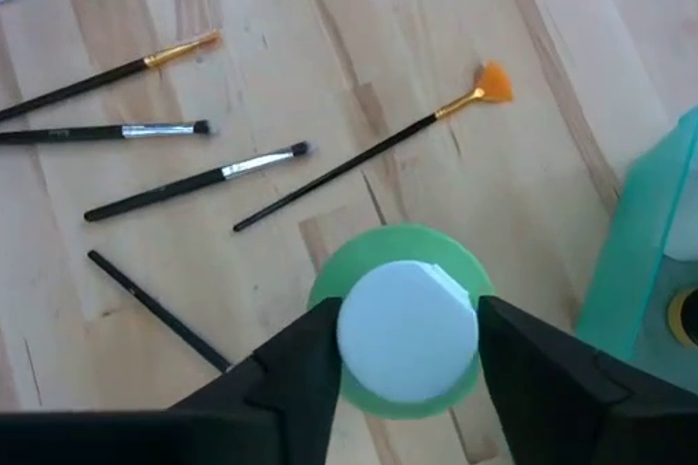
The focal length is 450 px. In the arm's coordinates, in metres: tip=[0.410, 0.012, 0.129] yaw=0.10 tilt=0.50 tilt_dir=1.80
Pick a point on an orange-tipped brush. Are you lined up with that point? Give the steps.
Orange-tipped brush: pixel (491, 91)
Going straight down, the gripper lands at: (422, 318)
Error right in the picture ≈ 0.045 m
Error up in the picture ≈ 0.124 m
Picture right, in the arm's axes = (cos(yaw), sin(yaw)) = (cos(0.10), sin(0.10)) = (0.995, 0.100)
Picture up, in the arm's axes = (-sin(yaw), cos(yaw)) = (-0.100, 0.995)
Move = error right × picture right + error up × picture up = 0.045 × (0.995, 0.100) + 0.124 × (-0.100, 0.995) = (0.032, 0.128) m
Target = tip + move = (0.410, 0.012) + (0.032, 0.128) = (0.442, 0.140) m
Distance to move = √(0.032² + 0.128²) = 0.132 m
Lined up (within 0.02 m)? 0.132 ≥ 0.02, so no
